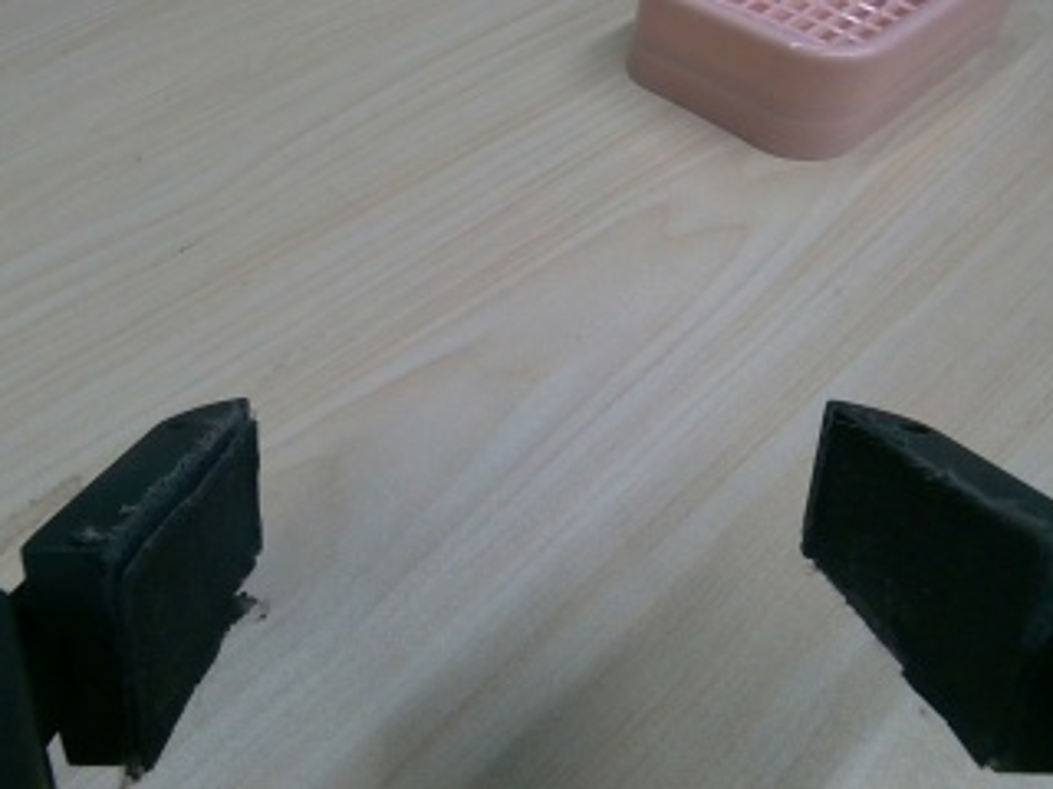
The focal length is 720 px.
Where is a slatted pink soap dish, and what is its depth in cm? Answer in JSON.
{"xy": [797, 70], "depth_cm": 20.7}
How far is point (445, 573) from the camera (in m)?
0.15
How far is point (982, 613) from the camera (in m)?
0.07
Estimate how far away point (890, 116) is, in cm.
22.6
